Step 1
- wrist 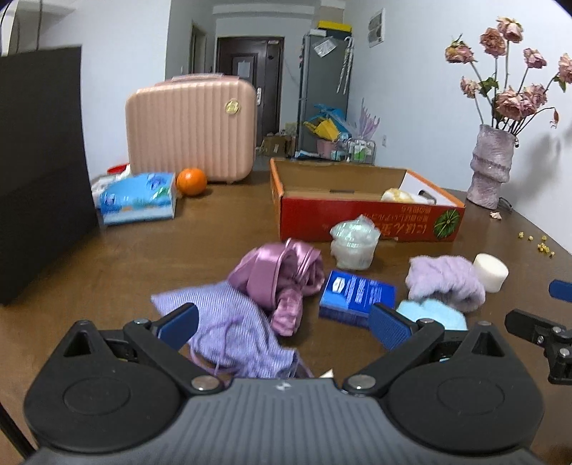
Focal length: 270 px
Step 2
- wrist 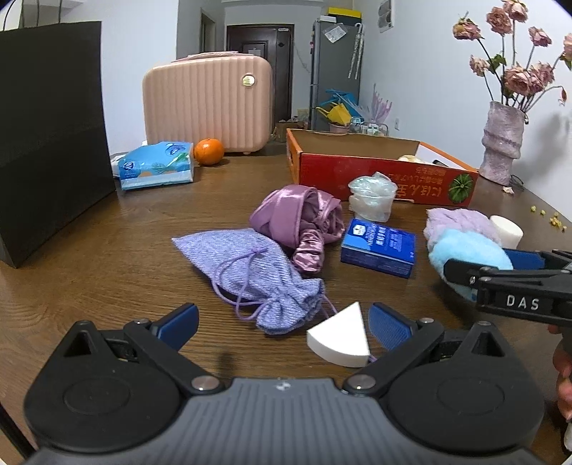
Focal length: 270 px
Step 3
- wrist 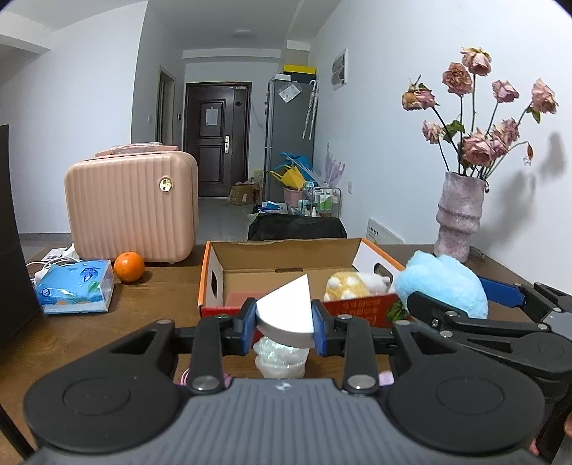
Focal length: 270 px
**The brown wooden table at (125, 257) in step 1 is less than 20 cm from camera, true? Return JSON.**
{"answer": false}

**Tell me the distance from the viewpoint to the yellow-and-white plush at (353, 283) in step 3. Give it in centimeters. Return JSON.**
{"answer_cm": 39.9}

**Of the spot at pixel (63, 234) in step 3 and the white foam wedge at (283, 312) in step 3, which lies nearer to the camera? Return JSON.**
{"answer": "white foam wedge at (283, 312) in step 3"}

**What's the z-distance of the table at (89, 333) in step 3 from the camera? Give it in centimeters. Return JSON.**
{"answer_cm": 30.8}

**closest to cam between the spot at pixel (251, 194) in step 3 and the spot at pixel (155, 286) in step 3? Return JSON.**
{"answer": "spot at pixel (155, 286) in step 3"}

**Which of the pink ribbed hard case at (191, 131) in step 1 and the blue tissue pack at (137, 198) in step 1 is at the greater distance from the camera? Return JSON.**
{"answer": "pink ribbed hard case"}

